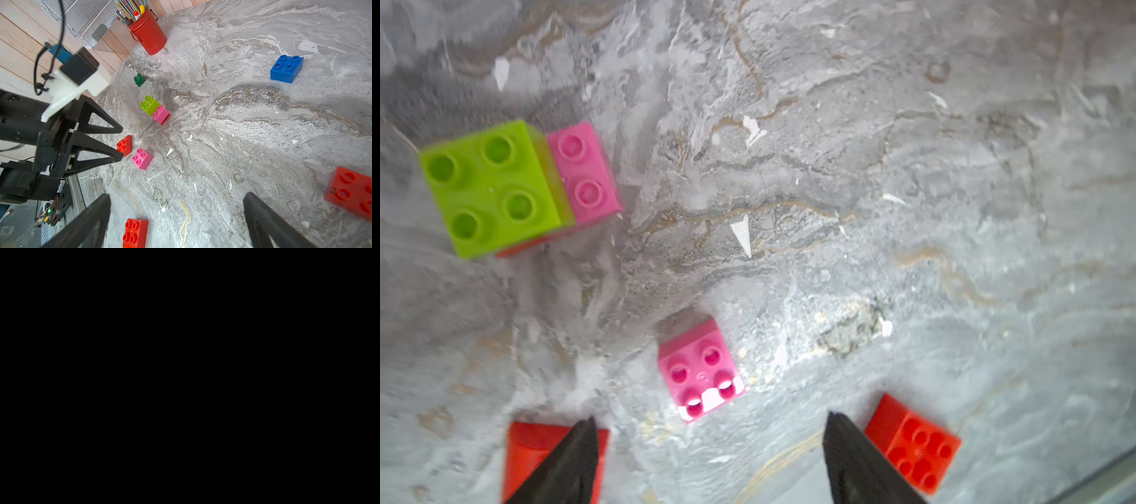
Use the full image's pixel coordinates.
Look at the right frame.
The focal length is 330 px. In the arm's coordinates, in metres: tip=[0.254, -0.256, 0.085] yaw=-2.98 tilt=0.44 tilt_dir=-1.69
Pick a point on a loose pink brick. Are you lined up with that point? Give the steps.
Loose pink brick: at (701, 371)
Going straight down, the gripper lands at: (697, 361)
Offset right in the image ≈ 0.002 m
Offset up in the image ≈ -0.004 m
Image right, in the arm's axes = (cos(yaw), sin(yaw)) = (cos(-2.98), sin(-2.98)) = (-0.987, -0.161)
Image up, in the arm's axes = (-sin(yaw), cos(yaw)) = (0.161, -0.987)
Move = offset right × image right + offset up × image up = 0.002 × (-0.987, -0.161) + (-0.004) × (0.161, -0.987) = (-0.003, 0.004) m
New position = tip + move = (0.254, -0.256) + (-0.003, 0.004) = (0.251, -0.252) m
Length of the move = √((-0.003)² + 0.004²) = 0.005 m
Lined up (within 0.02 m)? 0.005 < 0.02, so yes
